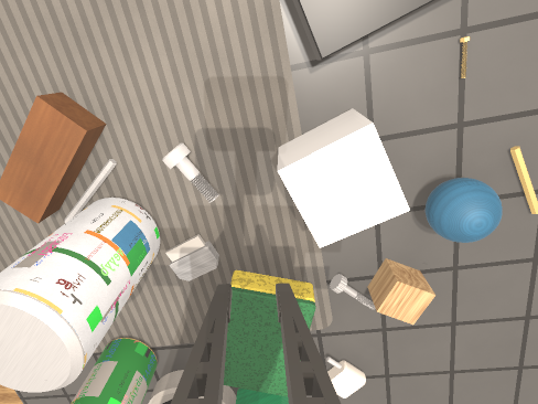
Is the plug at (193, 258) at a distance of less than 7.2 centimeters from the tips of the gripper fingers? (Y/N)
N
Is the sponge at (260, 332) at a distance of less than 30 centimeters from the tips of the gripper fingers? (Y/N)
Y
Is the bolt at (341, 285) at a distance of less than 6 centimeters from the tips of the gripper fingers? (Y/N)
N
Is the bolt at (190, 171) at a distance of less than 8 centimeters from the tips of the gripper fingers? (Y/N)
N
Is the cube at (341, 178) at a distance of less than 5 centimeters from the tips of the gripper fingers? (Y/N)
N
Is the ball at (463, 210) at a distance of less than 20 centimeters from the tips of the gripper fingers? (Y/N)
Y
